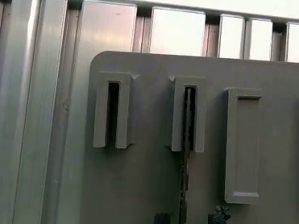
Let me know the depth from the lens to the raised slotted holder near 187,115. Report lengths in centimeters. 14.7
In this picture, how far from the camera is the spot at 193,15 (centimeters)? 17.9
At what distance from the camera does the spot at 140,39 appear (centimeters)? 18.1
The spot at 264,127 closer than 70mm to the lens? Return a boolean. false
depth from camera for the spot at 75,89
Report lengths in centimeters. 17.9
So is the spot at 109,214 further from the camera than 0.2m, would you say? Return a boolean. false
